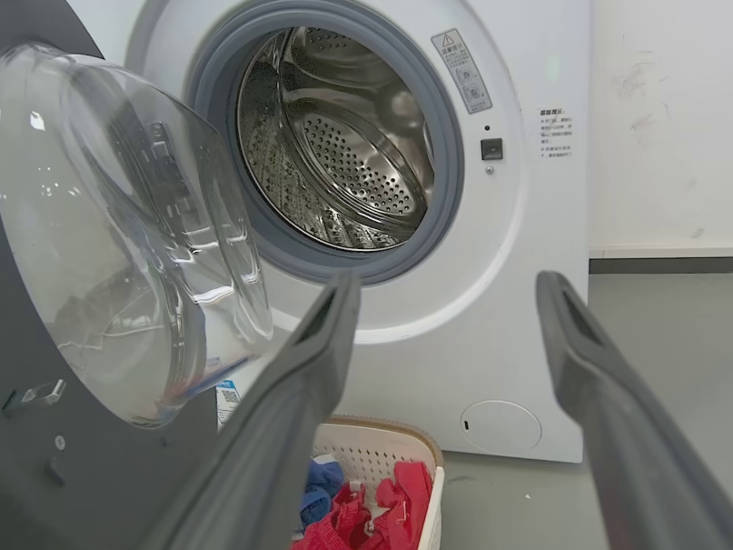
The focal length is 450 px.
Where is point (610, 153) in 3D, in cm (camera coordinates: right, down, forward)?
(53.5, -27.0, 91.6)

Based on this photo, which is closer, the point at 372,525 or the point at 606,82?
the point at 372,525

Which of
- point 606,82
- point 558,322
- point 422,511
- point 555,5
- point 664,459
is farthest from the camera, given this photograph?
point 606,82

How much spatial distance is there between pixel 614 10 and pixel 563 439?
0.796 metres

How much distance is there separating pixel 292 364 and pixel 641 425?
0.204 ft

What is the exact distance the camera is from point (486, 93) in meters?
0.426

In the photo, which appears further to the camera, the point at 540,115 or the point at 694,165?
the point at 694,165

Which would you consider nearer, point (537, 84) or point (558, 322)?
point (558, 322)

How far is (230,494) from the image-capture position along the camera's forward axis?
6.9cm

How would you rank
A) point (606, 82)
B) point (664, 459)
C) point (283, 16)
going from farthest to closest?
1. point (606, 82)
2. point (283, 16)
3. point (664, 459)

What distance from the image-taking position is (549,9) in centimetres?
35.5

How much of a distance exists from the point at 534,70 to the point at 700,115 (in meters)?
0.696

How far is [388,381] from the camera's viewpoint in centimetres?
64.6

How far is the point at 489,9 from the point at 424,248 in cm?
26.2

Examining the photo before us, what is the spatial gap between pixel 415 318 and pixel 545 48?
0.350 metres

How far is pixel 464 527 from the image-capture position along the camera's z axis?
60.7cm

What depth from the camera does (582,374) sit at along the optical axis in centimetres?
7.6

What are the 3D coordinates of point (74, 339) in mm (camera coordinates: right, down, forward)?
(-155, 34, 267)

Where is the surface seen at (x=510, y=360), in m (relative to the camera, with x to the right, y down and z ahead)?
(0.182, 0.109, 0.556)

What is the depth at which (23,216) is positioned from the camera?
0.252m

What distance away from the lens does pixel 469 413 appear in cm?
62.7

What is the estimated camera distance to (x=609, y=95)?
0.863 m

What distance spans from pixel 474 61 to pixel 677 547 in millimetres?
442
